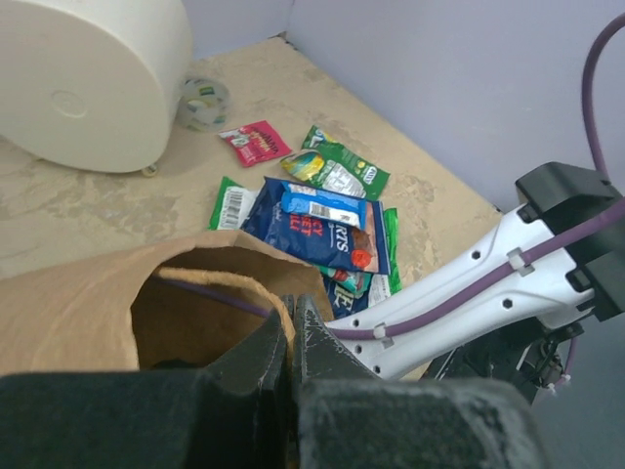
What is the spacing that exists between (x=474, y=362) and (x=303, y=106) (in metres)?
0.570

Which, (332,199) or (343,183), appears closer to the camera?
(332,199)

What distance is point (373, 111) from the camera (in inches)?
34.73

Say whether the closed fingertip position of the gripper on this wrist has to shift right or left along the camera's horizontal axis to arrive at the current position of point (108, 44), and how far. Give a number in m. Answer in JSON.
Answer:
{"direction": "left", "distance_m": 0.206}

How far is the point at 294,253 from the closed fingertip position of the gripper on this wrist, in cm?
34.9

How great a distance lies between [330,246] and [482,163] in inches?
17.70

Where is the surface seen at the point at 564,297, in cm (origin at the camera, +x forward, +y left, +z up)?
(21.1, -13.9, -3.3)

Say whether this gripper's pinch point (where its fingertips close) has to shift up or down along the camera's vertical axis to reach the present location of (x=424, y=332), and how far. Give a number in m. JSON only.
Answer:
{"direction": "down", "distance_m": 0.036}

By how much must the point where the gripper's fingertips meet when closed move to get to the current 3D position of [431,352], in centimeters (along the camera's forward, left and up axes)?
(9.6, -8.1, -4.9)

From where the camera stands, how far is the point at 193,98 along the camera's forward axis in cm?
63.4

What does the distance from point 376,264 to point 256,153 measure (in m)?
0.290

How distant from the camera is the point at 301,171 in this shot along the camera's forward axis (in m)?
0.632

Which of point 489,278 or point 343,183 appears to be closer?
point 489,278

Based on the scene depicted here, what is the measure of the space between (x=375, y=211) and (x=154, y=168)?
0.343 meters

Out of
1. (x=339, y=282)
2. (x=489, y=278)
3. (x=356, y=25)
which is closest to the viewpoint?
(x=489, y=278)

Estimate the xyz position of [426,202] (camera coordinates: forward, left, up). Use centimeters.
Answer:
(72.1, -20.7, 6.6)

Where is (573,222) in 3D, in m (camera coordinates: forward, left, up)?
(0.231, -0.157, 0.010)

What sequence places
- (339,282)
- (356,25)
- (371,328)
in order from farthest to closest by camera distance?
(356,25), (339,282), (371,328)

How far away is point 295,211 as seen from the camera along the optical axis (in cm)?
51.4

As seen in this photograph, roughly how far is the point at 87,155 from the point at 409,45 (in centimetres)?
61.7

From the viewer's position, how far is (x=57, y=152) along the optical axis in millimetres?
508

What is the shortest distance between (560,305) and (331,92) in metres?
0.727

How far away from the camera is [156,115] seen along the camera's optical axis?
0.459 meters

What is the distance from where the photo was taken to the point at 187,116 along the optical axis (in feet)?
2.100

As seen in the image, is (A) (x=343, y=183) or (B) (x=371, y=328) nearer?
(B) (x=371, y=328)

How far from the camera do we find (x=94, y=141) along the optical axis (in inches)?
19.31

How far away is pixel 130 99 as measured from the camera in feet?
1.436
